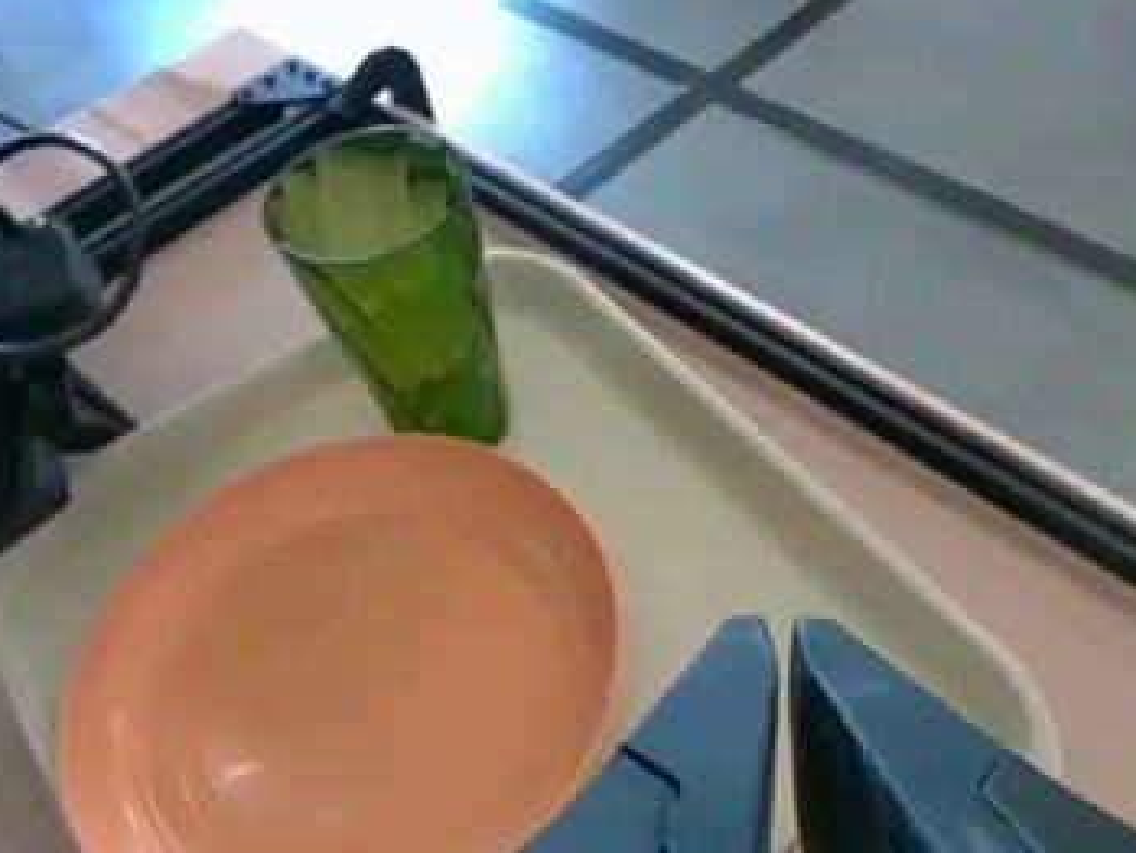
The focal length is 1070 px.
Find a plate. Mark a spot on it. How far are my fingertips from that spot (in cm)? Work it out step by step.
Where the fingertips would meet: at (806, 683), depth ~ 10.9 cm
Plate: at (340, 698), depth ~ 48.3 cm
Ahead = object depth - fingertip depth = 48.3 - 10.9 = 37.4 cm
Right of the fingertips ~ -17.5 cm
Down from the fingertips ~ 7.1 cm
Straight-line distance = sqrt(ahead**2 + right**2 + down**2) = sqrt(37.4**2 + (-17.5)**2 + 7.1**2) = 41.9 cm
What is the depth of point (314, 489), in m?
0.498
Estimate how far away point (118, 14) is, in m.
2.663
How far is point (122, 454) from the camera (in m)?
0.587
